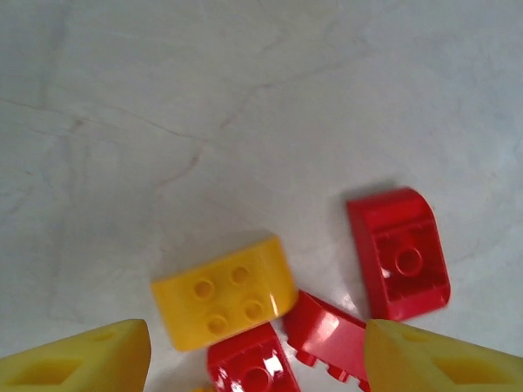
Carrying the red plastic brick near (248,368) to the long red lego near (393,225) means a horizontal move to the right in the frame.
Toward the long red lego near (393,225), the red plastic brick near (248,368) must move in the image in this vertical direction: up.
